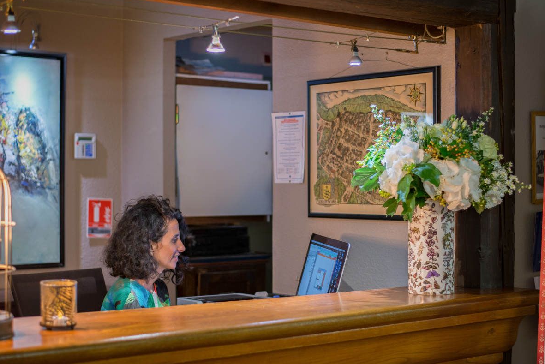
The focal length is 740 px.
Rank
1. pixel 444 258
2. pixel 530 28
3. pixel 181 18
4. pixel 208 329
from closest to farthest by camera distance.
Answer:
pixel 208 329
pixel 444 258
pixel 530 28
pixel 181 18

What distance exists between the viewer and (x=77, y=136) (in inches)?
202

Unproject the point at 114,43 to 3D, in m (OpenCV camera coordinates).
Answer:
(-1.13, -0.99, 5.35)

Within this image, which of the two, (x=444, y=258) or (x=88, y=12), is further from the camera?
(x=88, y=12)

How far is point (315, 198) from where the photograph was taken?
13.2 feet

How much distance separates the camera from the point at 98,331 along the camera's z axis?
203 cm

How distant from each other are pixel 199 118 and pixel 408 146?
130 inches

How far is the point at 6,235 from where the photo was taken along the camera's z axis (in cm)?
201

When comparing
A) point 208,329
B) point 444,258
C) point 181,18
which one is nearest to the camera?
point 208,329

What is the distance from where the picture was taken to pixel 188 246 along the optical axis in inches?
211

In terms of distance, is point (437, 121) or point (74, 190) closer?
point (437, 121)

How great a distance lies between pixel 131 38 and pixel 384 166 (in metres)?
3.06

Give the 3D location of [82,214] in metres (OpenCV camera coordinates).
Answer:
(-1.32, 0.23, 5.18)

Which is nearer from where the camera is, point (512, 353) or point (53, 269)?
point (512, 353)

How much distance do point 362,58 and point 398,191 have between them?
1250 millimetres

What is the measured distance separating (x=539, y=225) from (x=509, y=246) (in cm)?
38

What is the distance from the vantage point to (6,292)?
1946mm

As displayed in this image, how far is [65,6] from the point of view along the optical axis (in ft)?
16.9

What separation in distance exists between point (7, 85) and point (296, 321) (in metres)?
3.37

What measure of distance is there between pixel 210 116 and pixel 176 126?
0.55 m

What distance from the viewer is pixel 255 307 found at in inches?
97.4

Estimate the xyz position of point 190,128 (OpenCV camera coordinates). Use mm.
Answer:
(-634, -413, 5743)

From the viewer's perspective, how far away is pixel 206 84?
5841 millimetres
